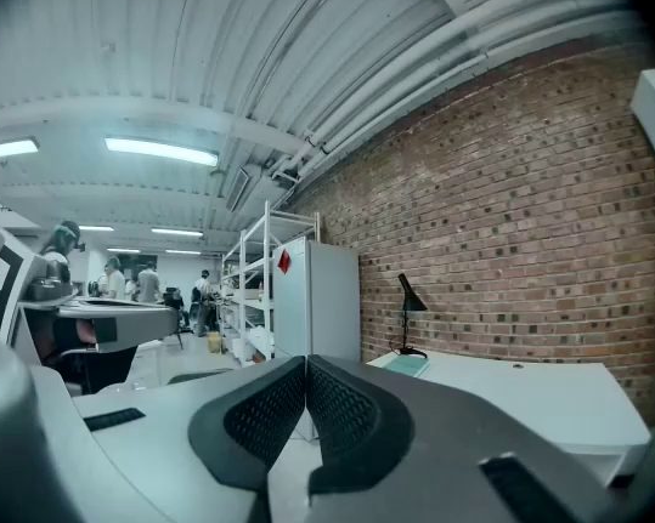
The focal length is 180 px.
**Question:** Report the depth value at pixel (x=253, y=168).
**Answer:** Roughly 2078 mm from the viewpoint.

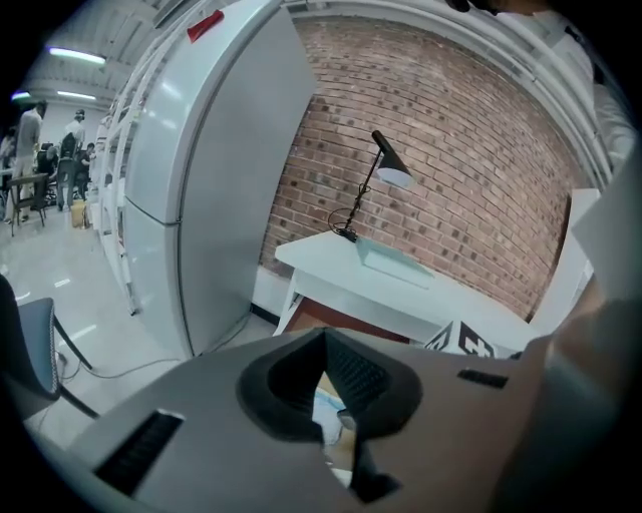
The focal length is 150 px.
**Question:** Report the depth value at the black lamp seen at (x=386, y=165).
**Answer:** Roughly 474 mm from the viewpoint.

